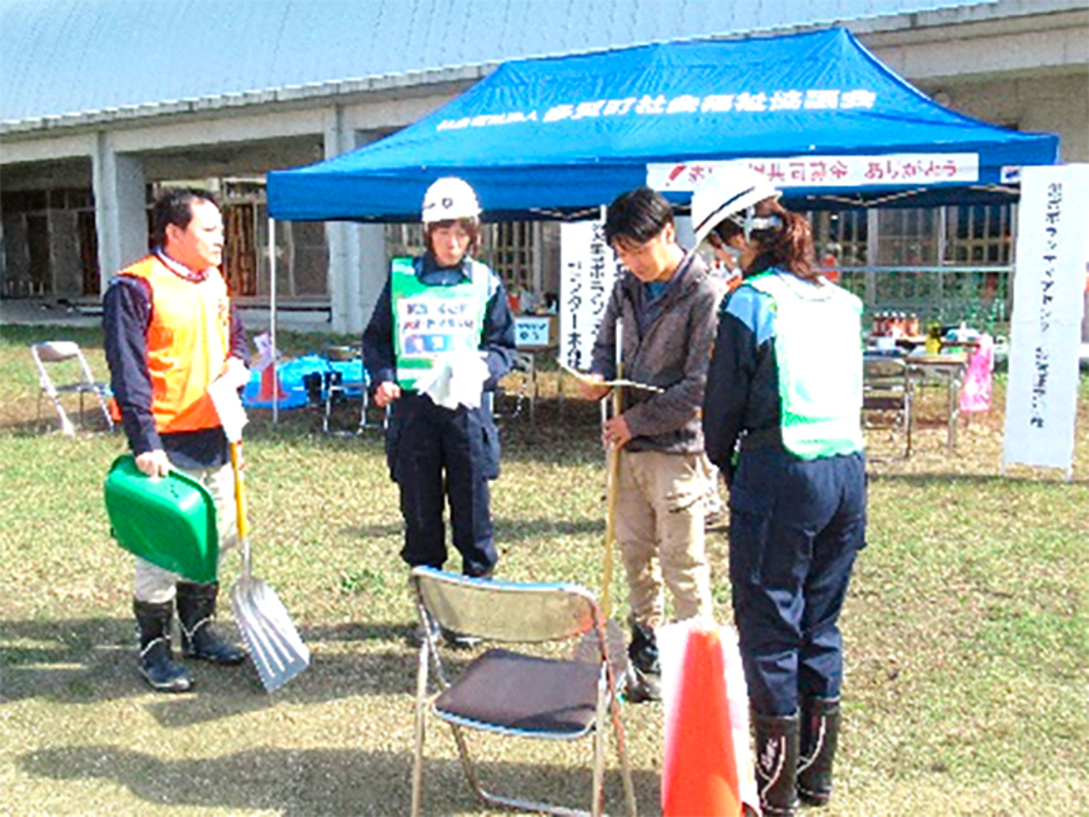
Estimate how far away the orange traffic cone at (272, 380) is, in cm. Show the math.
Edge pixels: (272, 363), (272, 401)
Actual size ≈ 35.5 cm
Size in the image = 401 - 363 = 38 px
Focal length ≈ 1100 px
Depth = focal length × actual size / size in the image = 1100 × 35.5 / 38 = 1027.6 cm
